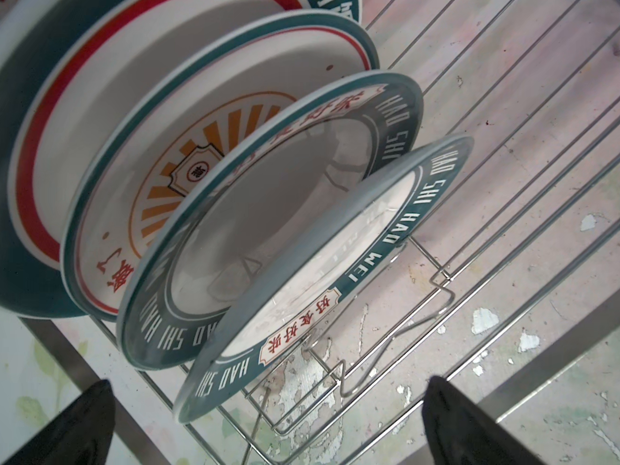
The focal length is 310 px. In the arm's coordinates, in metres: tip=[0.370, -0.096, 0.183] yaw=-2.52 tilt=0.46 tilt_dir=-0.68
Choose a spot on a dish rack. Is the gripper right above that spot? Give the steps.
Dish rack: pixel (552, 16)
Going straight down, the gripper lands at: (284, 299)
Offset right in the picture ≈ 0.192 m
Offset up in the picture ≈ 0.180 m
Picture right, in the arm's axes = (cos(yaw), sin(yaw)) = (cos(-2.52), sin(-2.52)) = (-0.813, -0.582)
Picture up, in the arm's axes = (-sin(yaw), cos(yaw)) = (0.582, -0.813)
Move = offset right × picture right + offset up × picture up = 0.192 × (-0.813, -0.582) + 0.180 × (0.582, -0.813) = (-0.051, -0.258) m
Goal = tip + move = (0.370, -0.096) + (-0.051, -0.258) = (0.319, -0.354) m
Distance to move = √((-0.051)² + (-0.258)²) = 0.263 m
Lined up (within 0.02 m)? 0.263 ≥ 0.02, so no
